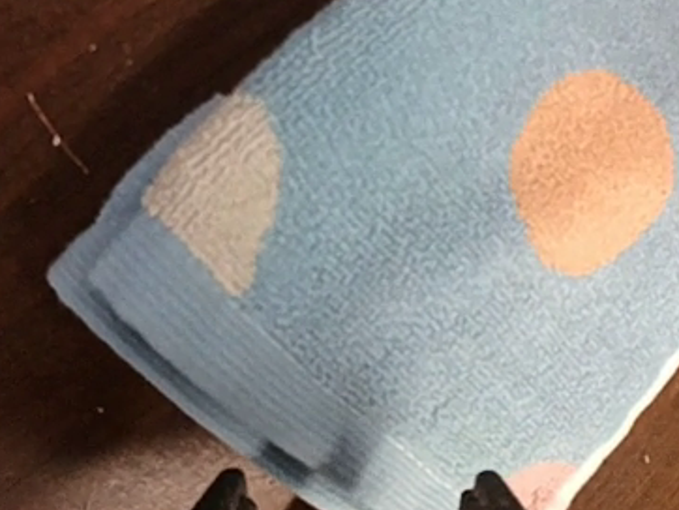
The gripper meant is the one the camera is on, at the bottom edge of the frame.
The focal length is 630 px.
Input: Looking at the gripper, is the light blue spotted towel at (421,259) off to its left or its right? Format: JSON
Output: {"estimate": "right"}
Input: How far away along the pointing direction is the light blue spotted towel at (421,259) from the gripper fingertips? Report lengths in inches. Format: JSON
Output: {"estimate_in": 1.4}
